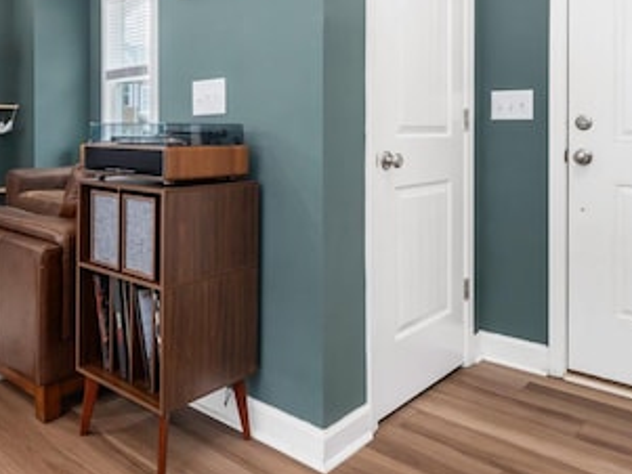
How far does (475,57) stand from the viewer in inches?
101

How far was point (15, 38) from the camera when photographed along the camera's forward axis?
5626 mm

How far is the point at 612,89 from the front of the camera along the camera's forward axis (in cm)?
232

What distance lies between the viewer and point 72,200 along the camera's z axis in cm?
227

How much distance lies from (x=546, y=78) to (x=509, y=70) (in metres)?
0.16

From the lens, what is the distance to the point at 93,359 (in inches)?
77.8

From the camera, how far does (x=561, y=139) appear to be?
8.05 feet

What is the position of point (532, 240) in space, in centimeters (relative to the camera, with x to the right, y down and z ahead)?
(90, -1, 261)

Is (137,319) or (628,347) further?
(628,347)

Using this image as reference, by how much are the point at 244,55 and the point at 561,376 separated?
6.02 ft

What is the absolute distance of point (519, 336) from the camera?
8.89ft

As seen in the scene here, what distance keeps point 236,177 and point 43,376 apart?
0.96 meters

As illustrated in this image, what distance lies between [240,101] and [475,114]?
119 centimetres

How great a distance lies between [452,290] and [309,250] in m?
0.93

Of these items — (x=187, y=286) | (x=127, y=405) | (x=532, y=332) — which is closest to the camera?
(x=187, y=286)

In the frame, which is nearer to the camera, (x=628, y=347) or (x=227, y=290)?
(x=227, y=290)

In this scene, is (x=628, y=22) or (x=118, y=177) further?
(x=628, y=22)

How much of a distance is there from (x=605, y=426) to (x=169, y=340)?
5.04ft

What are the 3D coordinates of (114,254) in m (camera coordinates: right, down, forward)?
(-0.63, 0.05, 1.79)

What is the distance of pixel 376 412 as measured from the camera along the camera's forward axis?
215 cm

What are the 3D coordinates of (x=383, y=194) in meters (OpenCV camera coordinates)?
(0.22, -0.16, 2.04)

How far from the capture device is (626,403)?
242 centimetres

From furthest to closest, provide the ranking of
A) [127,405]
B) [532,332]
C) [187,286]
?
[532,332], [127,405], [187,286]
